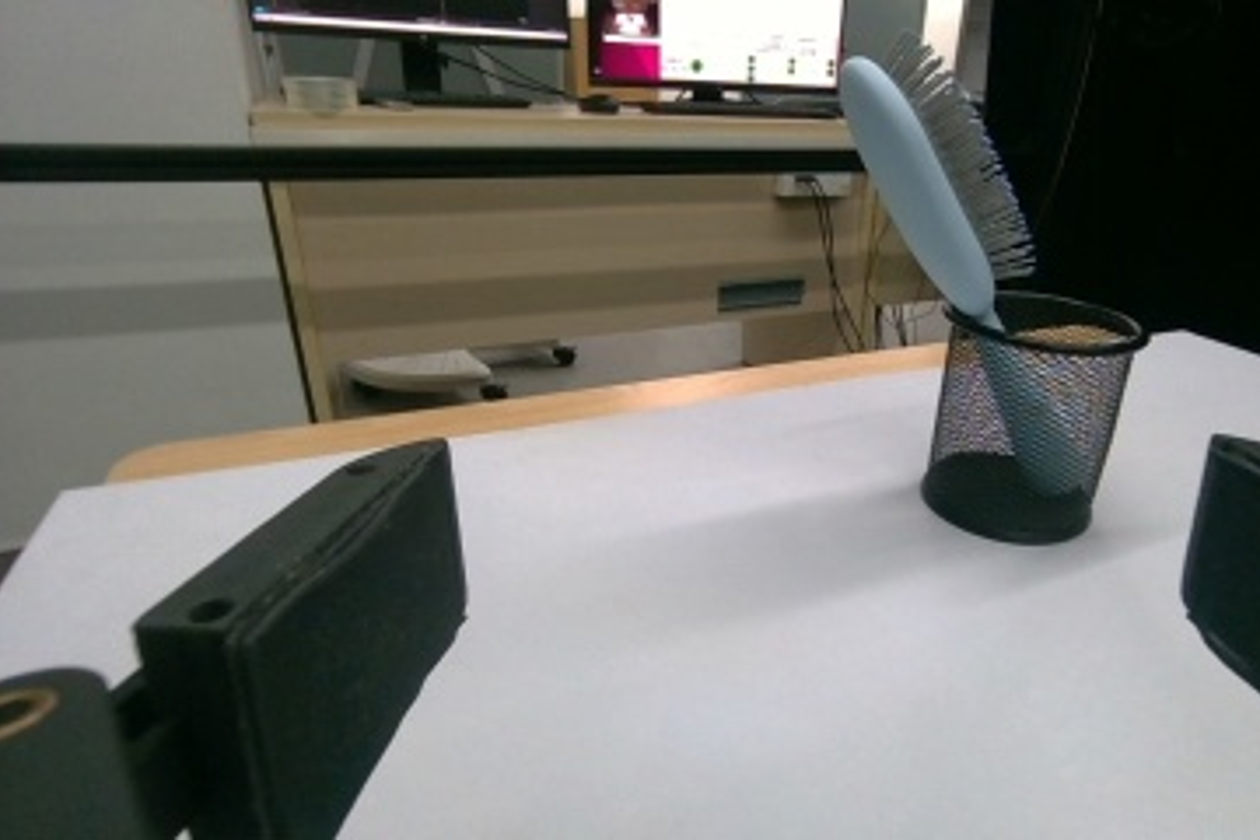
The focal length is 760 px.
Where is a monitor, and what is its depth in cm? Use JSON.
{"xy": [705, 47], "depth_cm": 173.5}
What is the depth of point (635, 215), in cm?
148.3
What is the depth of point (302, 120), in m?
1.16
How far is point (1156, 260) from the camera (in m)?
1.50
